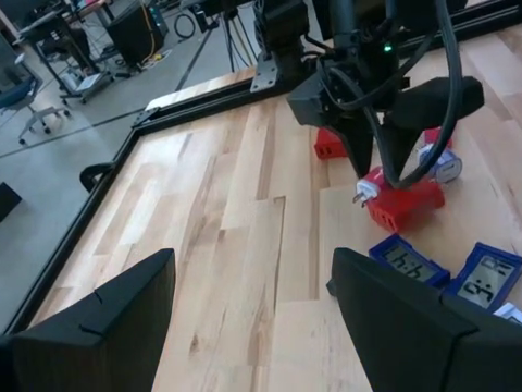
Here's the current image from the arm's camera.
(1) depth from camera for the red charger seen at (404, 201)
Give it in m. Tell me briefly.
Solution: Around 0.346 metres.
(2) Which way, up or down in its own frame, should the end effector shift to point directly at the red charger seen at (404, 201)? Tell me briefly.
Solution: You'd move down.
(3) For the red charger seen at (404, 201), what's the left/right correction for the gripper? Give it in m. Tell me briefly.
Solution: About 0.166 metres to the right.
